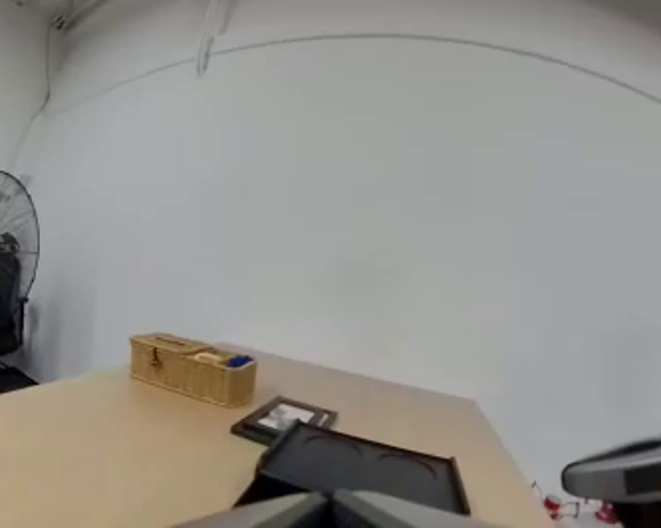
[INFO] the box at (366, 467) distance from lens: 31.0 centimeters
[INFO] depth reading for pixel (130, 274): 135.5 centimeters
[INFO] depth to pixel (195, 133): 135.4 centimeters
